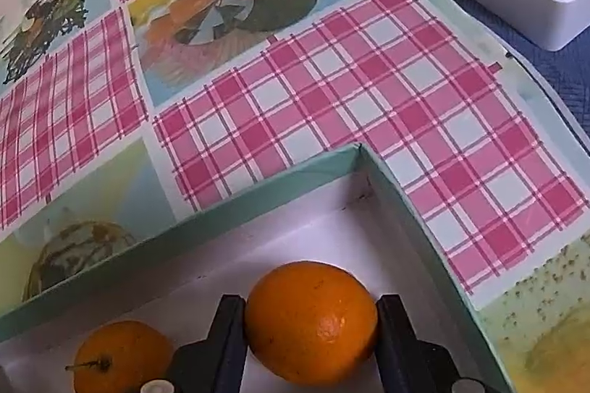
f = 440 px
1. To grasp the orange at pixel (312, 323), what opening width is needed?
3.3 centimetres
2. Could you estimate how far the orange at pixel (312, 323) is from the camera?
10.2 centimetres
